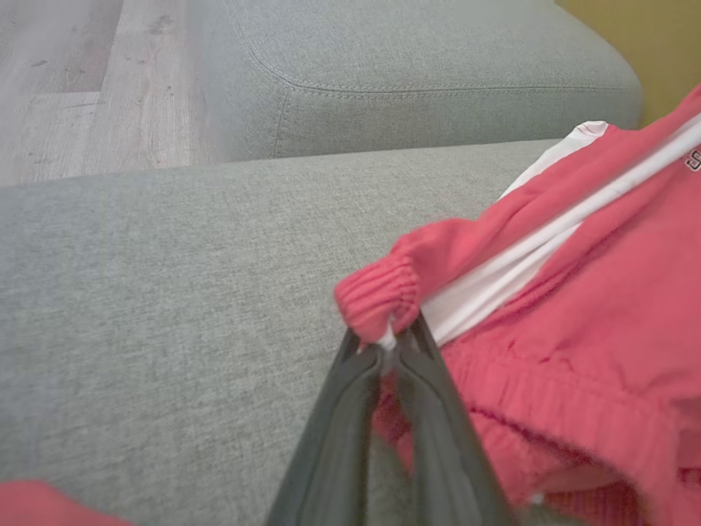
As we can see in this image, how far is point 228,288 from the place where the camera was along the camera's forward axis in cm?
13.3

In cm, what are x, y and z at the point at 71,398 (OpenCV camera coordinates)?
(-7.8, 3.8, 10.3)

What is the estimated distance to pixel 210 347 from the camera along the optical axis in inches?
4.57

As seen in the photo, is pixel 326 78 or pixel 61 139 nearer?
pixel 326 78

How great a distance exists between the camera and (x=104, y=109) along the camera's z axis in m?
0.805

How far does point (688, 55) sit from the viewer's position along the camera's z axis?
0.442 meters

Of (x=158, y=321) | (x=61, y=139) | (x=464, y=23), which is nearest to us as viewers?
(x=158, y=321)

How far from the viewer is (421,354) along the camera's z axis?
0.273 ft

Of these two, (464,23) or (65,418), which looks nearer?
(65,418)

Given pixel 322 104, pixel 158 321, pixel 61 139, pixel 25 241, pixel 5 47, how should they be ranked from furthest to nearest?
1. pixel 5 47
2. pixel 61 139
3. pixel 322 104
4. pixel 25 241
5. pixel 158 321

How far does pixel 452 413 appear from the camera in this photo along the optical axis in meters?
0.066

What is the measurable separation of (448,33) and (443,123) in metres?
0.102

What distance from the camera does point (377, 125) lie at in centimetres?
34.2

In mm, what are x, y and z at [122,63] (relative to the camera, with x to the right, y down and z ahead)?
(-555, -488, 924)

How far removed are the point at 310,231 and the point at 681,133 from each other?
0.229 m

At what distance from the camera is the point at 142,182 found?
7.01 inches

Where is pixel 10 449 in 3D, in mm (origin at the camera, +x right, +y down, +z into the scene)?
(-87, 48, 93)

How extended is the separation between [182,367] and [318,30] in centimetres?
34.5

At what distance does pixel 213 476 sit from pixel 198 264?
0.076 m

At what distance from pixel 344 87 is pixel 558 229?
25.1 centimetres

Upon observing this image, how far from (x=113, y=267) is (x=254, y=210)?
58 millimetres

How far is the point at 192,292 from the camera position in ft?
0.430
